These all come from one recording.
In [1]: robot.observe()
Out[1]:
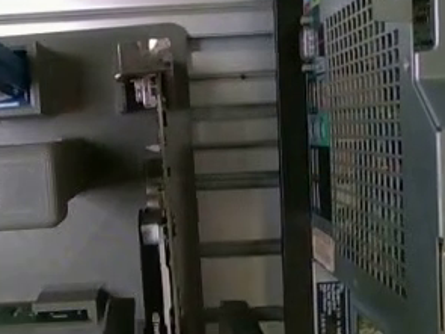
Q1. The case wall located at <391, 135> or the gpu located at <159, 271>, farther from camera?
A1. gpu

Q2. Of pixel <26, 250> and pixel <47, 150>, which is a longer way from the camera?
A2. pixel <26, 250>

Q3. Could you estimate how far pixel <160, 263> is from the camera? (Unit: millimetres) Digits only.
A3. 267

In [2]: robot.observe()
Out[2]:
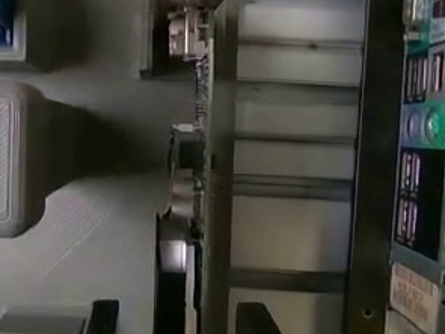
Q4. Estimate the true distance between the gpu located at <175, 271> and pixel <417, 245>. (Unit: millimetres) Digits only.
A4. 97

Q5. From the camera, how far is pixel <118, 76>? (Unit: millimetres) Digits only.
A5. 242

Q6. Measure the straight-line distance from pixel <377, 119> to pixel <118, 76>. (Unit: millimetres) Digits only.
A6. 104

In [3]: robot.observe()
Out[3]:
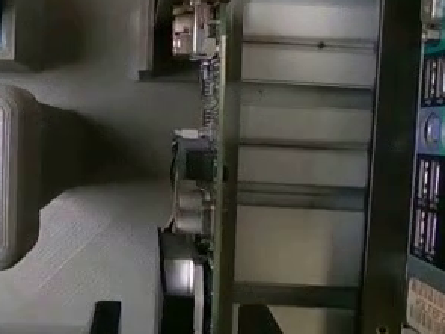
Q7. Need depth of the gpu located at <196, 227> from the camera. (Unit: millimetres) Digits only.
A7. 160

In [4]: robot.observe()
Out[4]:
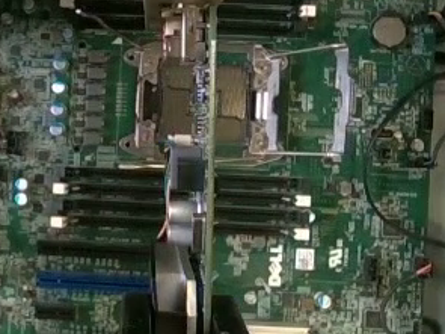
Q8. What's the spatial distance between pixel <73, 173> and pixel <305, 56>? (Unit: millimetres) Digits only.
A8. 161

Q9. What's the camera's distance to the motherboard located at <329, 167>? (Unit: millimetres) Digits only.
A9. 382

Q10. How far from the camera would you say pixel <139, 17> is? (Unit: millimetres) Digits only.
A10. 370

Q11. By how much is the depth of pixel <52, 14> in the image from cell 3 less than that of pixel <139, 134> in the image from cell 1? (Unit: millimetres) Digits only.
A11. 119

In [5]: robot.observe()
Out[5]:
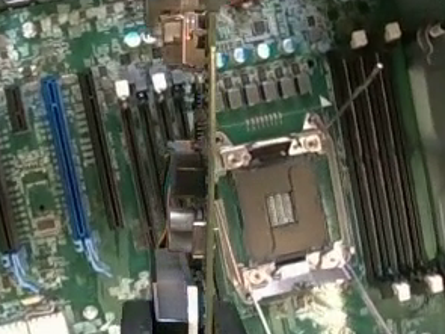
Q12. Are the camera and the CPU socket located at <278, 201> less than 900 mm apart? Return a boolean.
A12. True

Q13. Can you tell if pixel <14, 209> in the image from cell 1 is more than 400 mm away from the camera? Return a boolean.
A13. False

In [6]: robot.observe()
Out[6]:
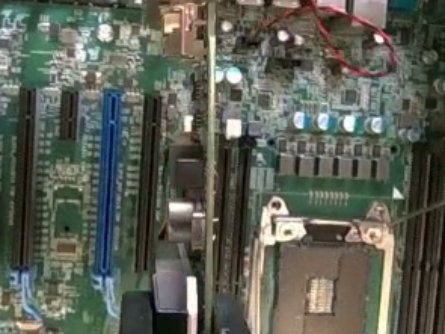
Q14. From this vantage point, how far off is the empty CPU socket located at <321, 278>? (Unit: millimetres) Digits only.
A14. 324

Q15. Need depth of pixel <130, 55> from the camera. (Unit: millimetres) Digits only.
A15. 294

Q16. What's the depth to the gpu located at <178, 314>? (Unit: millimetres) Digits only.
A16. 134

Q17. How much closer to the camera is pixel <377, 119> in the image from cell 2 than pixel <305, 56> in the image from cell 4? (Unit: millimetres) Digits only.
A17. 138

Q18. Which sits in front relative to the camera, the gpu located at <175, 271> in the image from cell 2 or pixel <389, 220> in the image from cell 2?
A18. gpu located at <175, 271> in the image from cell 2

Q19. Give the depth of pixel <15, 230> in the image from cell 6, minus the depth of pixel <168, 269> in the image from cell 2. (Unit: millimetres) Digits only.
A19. 107

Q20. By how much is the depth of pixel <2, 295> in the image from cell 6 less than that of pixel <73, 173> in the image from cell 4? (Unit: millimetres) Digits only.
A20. 70

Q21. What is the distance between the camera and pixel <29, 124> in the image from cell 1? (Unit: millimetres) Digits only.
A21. 331

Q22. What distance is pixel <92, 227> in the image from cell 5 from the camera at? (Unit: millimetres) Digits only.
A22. 332

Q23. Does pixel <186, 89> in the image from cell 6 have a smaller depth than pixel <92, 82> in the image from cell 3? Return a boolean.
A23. False

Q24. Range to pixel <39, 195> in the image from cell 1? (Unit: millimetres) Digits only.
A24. 196

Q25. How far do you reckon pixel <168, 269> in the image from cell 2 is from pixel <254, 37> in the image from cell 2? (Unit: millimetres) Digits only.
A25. 120

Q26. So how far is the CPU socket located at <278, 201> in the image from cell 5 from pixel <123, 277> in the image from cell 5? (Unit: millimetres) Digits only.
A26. 100

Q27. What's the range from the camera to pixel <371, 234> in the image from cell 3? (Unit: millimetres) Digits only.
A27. 228

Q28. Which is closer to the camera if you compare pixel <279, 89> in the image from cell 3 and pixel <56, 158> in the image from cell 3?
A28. pixel <56, 158> in the image from cell 3

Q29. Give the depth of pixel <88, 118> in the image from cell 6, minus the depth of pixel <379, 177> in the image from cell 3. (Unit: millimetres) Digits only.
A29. 64

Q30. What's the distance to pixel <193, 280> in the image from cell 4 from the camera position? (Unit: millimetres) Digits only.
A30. 143

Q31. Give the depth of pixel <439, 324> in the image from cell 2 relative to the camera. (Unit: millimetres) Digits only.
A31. 206

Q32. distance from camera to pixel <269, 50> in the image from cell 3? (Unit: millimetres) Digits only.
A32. 238

